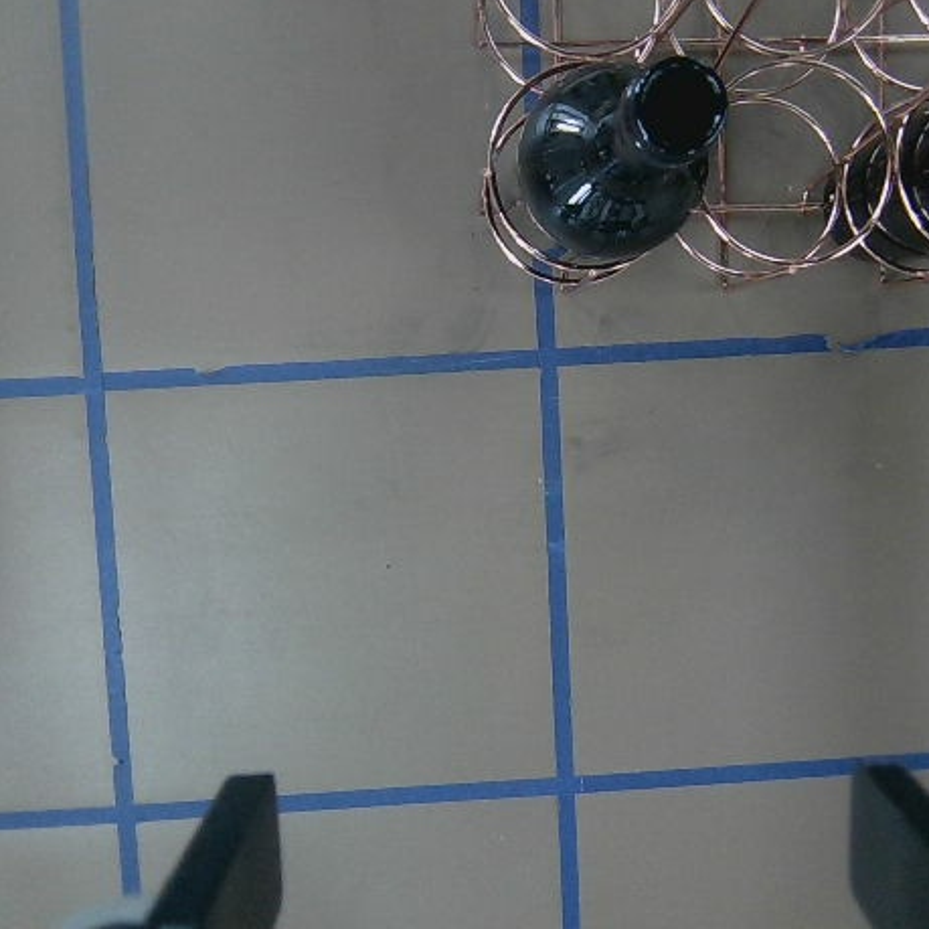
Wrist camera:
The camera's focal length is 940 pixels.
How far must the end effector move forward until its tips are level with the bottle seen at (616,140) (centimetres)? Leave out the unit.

14.2

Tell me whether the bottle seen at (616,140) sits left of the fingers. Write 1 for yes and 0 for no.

0

